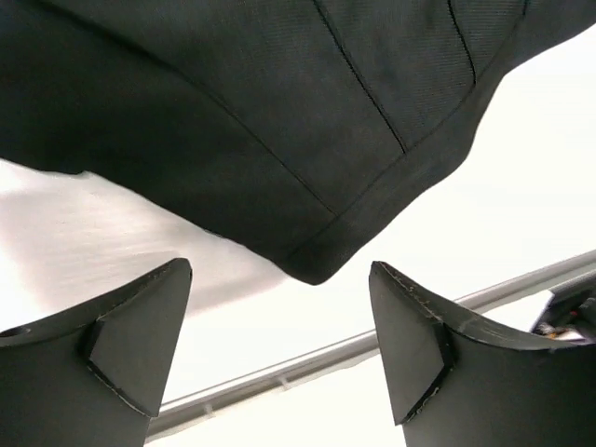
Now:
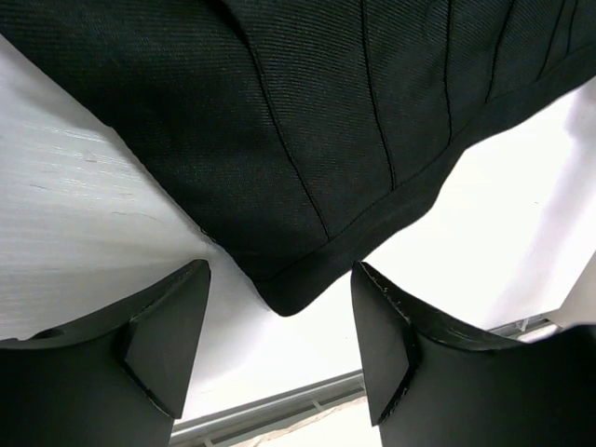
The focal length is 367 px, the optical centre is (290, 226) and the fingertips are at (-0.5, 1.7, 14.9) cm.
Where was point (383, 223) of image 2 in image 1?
[402, 186]
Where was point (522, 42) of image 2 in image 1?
out of view
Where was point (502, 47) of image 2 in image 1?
out of view
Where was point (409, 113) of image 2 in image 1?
[406, 67]
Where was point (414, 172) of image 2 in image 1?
[430, 129]
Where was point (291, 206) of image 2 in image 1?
[282, 195]
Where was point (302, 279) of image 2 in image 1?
[319, 253]
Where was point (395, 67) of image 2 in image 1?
[373, 23]
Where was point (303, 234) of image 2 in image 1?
[303, 217]
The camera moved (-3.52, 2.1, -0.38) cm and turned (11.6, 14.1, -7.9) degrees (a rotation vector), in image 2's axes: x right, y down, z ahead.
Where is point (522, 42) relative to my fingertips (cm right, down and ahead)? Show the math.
Same point in image 1: out of view, so can't triangulate
Depth ≈ 17.3 cm
Right of the camera ≈ 11.1 cm
Down from the camera ≈ -8.8 cm
From the fingertips = (right, down, depth) − fingertips = (11.1, -8.8, 17.3) − (-0.5, 1.7, 14.9) = (11.6, -10.5, 2.4) cm
Would closing now pinch that exact spot? no
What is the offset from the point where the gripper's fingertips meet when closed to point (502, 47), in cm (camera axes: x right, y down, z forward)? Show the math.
Same point in image 1: out of view, so can't triangulate
Depth ≈ 16.7 cm
Right of the camera ≈ 9.8 cm
Down from the camera ≈ -8.3 cm
From the fingertips = (right, down, depth) − fingertips = (9.8, -8.3, 16.7) − (-0.5, 1.7, 14.9) = (10.3, -10.0, 1.8) cm
Would closing now pinch that exact spot? no
